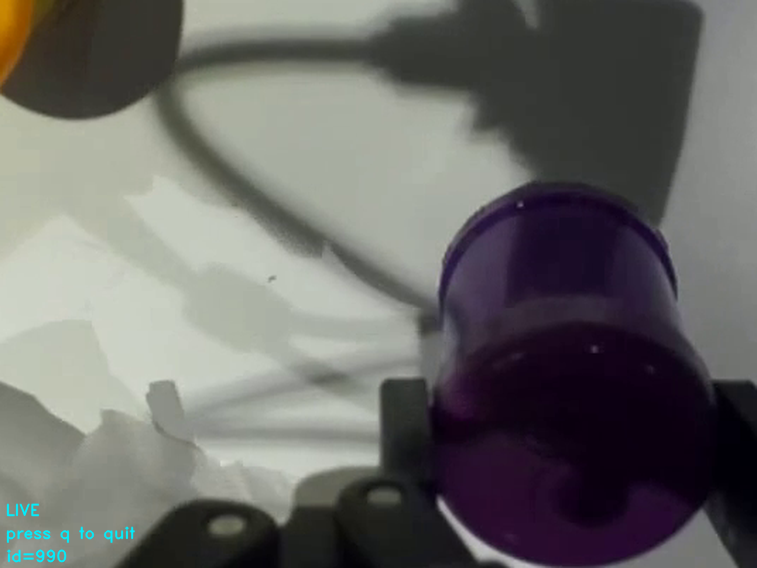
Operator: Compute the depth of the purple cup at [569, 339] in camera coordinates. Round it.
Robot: 6 inches
